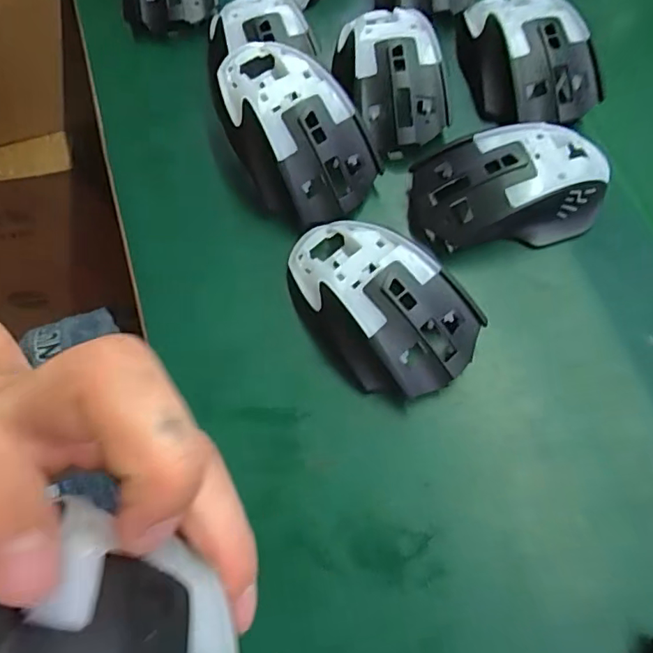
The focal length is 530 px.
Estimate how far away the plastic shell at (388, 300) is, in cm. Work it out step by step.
Edge pixels: (310, 229), (449, 384)
Real span ≈ 11.3 cm
Span in the image = √((449 - 310)² + (384 - 229)²) = 208 px
Distance = focal length × real span / span in the image = 530 × 11.3 / 208 = 28.8 cm
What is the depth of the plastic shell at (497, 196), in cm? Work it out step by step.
Edge pixels: (408, 194), (610, 179)
Real span ≈ 11.6 cm
Span in the image = √((610 - 408)² + (194 - 179)²) = 203 px
Distance = focal length × real span / span in the image = 530 × 11.6 / 203 = 30.3 cm
